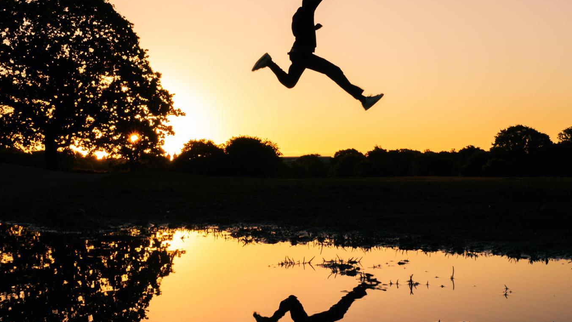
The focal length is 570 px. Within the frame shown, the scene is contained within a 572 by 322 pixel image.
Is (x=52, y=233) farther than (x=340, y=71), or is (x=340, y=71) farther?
(x=52, y=233)

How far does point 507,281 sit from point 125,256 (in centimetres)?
638

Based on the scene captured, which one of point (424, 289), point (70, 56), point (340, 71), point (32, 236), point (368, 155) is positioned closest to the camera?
point (424, 289)

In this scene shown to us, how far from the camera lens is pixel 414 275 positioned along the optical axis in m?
8.79

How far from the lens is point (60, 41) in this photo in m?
35.3

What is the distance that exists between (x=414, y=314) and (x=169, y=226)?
9.92 metres

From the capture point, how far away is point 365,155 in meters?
73.5

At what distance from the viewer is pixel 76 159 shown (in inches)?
2857

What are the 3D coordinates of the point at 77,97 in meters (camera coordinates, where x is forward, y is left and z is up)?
(36.09, 13.57, 4.14)

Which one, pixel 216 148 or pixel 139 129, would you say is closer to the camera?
pixel 139 129

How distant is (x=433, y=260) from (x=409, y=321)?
402 cm

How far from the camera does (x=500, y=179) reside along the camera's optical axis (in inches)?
1123

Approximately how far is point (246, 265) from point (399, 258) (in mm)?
2793

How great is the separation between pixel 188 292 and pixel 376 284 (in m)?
2.62

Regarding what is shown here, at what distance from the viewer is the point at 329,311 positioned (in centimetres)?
663

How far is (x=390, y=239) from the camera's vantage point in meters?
12.7

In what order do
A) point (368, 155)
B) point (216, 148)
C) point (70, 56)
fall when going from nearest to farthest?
point (70, 56) < point (216, 148) < point (368, 155)

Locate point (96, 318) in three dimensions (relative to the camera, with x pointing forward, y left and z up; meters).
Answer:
(6.19, 2.09, -1.74)

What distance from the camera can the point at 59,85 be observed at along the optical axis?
1399 inches

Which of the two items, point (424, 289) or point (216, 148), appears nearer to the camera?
point (424, 289)

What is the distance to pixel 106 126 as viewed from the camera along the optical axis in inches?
1464

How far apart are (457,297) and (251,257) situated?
4031 mm

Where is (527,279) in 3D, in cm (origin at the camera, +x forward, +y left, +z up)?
(859, -352, -172)
